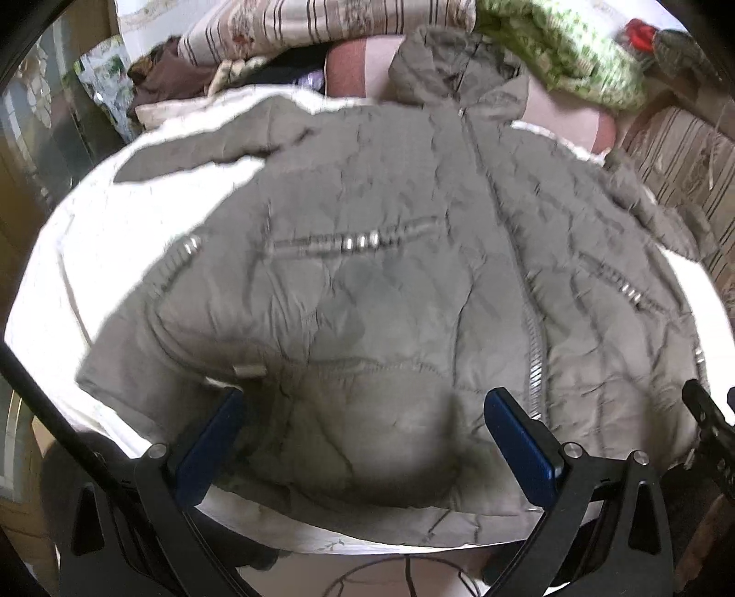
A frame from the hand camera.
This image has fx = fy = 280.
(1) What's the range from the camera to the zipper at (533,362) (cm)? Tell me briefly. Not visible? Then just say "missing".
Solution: It's about 13.9 cm away.
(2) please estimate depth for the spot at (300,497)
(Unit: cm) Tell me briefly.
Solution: Estimated at 12.2 cm.
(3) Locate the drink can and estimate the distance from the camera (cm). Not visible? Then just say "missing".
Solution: missing
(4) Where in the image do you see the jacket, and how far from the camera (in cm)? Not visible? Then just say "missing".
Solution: (394,321), 15.5 cm
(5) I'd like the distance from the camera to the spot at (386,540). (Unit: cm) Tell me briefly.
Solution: The depth is 11.6 cm.
